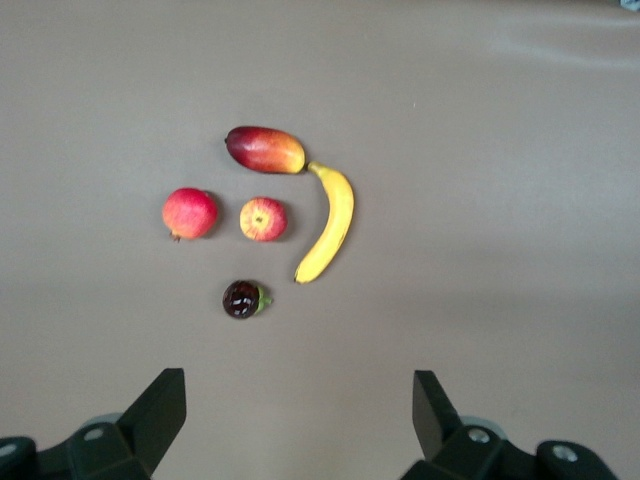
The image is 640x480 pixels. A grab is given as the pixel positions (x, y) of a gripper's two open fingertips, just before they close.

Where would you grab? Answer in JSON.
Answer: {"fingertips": [[229, 278], [262, 315]]}

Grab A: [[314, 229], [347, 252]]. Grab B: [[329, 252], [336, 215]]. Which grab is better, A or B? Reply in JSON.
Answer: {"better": "A", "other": "too_narrow"}

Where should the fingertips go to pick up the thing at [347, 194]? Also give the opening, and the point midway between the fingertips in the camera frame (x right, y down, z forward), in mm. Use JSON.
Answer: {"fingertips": [[318, 223], [355, 227]], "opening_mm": 58, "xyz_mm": [22, -30, 618]}

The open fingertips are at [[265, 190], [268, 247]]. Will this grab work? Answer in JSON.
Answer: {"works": true}

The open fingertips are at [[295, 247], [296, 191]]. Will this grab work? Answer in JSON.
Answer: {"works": false, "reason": "misses"}

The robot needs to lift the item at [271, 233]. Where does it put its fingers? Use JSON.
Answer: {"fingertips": [[262, 191], [270, 246]]}

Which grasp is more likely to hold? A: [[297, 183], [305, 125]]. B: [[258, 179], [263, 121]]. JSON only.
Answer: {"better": "B", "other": "slips"}

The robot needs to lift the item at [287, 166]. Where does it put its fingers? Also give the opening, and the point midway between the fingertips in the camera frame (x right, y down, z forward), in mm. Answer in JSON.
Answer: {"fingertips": [[263, 178], [267, 122]], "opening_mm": 85, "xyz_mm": [-88, -144, 595]}

